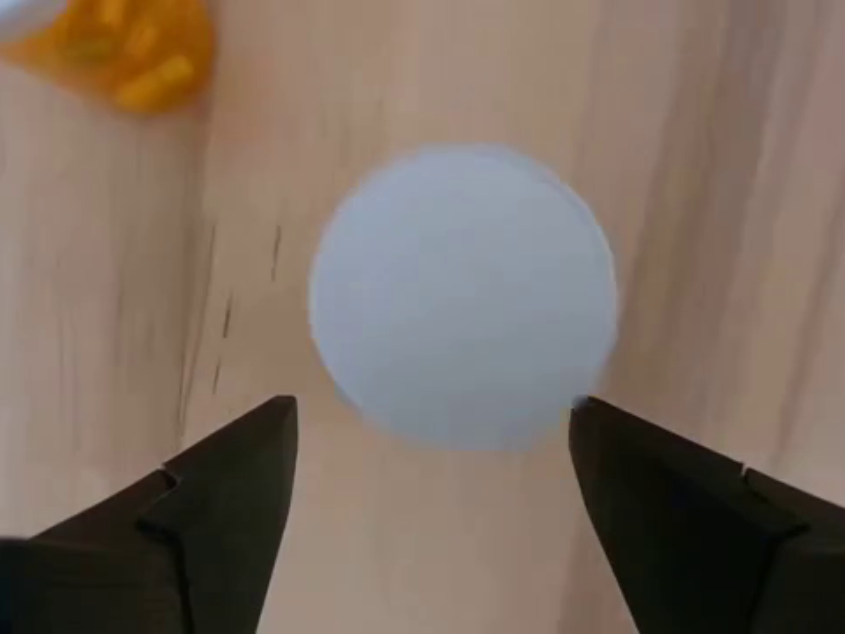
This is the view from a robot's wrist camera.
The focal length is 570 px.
(1) Determine the physical width of the white-capped bottle.
Solution: ~0.044 m
